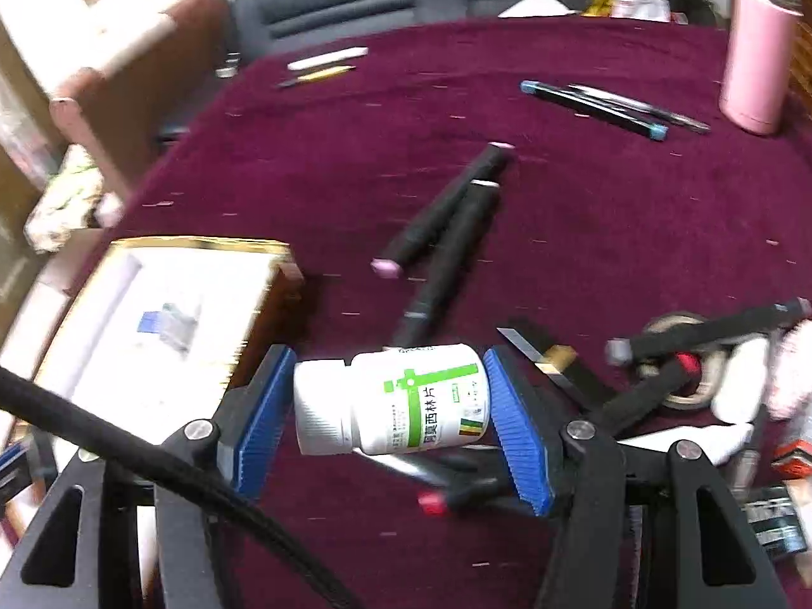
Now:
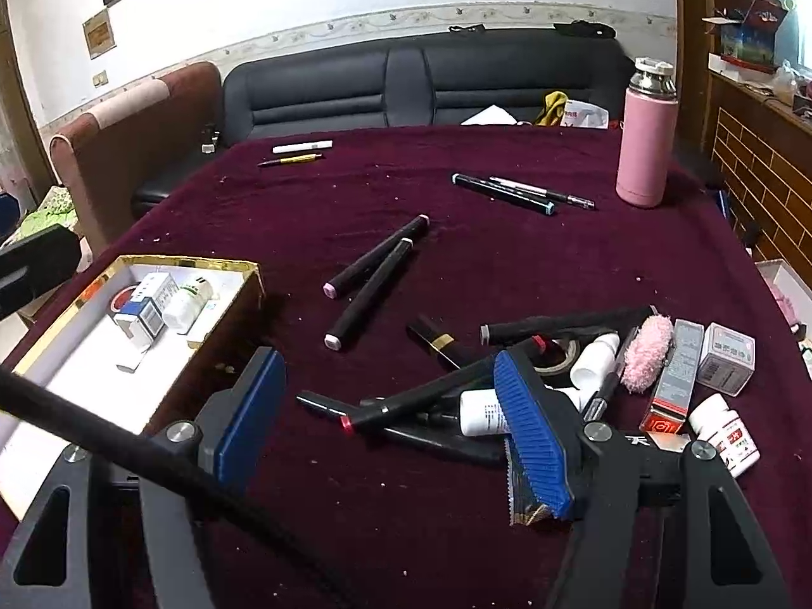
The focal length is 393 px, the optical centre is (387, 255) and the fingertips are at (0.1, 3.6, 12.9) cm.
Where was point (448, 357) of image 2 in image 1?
[573, 387]
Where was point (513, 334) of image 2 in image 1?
[654, 352]
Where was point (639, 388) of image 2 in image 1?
[782, 418]
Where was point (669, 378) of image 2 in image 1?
out of view
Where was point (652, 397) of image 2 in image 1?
[795, 435]
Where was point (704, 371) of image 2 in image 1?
out of view
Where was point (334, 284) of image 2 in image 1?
[390, 257]
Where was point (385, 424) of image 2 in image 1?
[489, 496]
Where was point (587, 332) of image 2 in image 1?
[732, 341]
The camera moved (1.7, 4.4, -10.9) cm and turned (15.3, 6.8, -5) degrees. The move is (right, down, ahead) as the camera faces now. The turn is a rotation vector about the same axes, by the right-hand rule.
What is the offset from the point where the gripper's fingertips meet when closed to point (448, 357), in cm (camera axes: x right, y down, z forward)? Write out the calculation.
Same point in image 1: (573, 387)
Lens distortion: large, but it mostly cancels out here
Corrected for the turn = (573, 387) rotated by (-15.3, -6.8, 5) degrees = (522, 524)
Disparity in y = 524 − 357 = 167 px
Pixels from centre = 524 − 255 = 269 px
Depth = (focal length × move down − pixels from centre × move ahead) / disparity = (393 × 4.4 − 269 × (-10.9)) / 167 = (1729.2 − (-2932.1)) / 167 = 4661.3 / 167 = 27.9 cm
Right of the camera ≈ 4.5 cm
Down from the camera ≈ 7.5 cm
From the fingertips = (right, down, depth) − fingertips = (4.5, 7.5, 27.9) − (0.1, 3.6, 12.9) = (4.4, 3.9, 15.0) cm
Between the fingers? no
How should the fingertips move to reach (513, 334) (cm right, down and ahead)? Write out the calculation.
Same point in image 1: (654, 352)
Lens distortion: too large to triangulate
Depth by eye ≈ 26.3 cm
Right of the camera ≈ 8.9 cm
Down from the camera ≈ 5.6 cm
From the fingertips = (right, down, depth) − fingertips = (8.9, 5.6, 26.3) − (0.1, 3.6, 12.9) = (8.8, 2.0, 13.4) cm
Between the fingers? no
